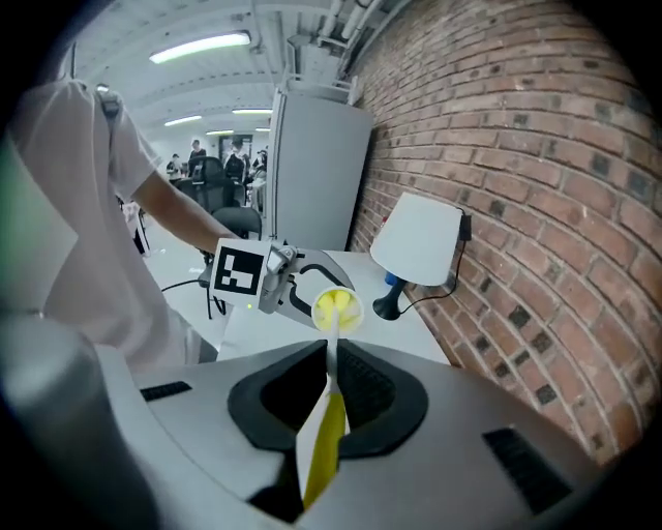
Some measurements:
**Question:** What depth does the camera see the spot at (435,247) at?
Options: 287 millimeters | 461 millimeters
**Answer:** 287 millimeters

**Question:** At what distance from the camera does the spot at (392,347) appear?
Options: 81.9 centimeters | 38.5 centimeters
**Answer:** 38.5 centimeters

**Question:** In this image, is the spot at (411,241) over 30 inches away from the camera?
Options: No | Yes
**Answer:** No

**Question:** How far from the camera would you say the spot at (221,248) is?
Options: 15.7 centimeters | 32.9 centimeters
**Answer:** 15.7 centimeters

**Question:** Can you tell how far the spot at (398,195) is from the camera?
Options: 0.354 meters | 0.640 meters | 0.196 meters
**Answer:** 0.640 meters

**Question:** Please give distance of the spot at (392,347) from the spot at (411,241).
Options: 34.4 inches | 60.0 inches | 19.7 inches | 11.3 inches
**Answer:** 11.3 inches

